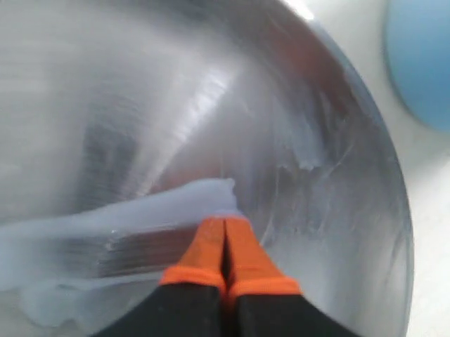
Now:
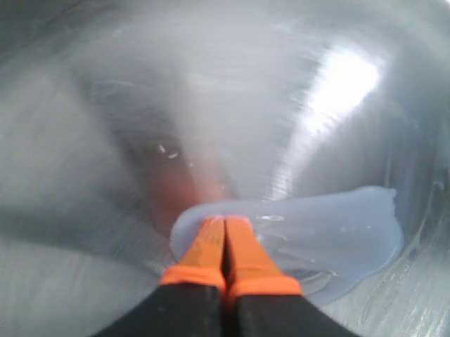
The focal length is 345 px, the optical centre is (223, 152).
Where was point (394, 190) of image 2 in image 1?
[231, 180]
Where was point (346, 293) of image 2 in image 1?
hidden
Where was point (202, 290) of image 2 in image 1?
on the gripper
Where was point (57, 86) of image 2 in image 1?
out of view
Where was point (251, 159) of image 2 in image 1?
[48, 166]
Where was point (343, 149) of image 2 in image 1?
[162, 142]
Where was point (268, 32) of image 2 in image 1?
[34, 20]
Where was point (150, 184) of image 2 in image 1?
out of view
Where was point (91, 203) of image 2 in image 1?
out of view
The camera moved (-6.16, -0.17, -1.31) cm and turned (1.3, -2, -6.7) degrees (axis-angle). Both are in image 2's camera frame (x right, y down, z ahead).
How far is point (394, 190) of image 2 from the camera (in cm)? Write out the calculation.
In image 1: (231, 180)
Lens distortion: small
Corrected for the turn = (231, 180) rotated by (-1.3, 2, 6.7) degrees = (239, 189)
Parallax in x = 239 - 394 = -155 px
Pixels from centre = 239 - 223 = 16 px
Depth = (focal length · move right - pixels from centre · move ahead) / parallax = (345 · (-6.16) - 16 · (-1.31)) / (-155) = (-2125.2 - (-20.96)) / (-155) = -2104.24 / (-155) = 13.6 cm
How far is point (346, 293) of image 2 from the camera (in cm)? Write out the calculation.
In image 1: hidden, so can't triangulate
Estimated depth ≈ 14.4 cm
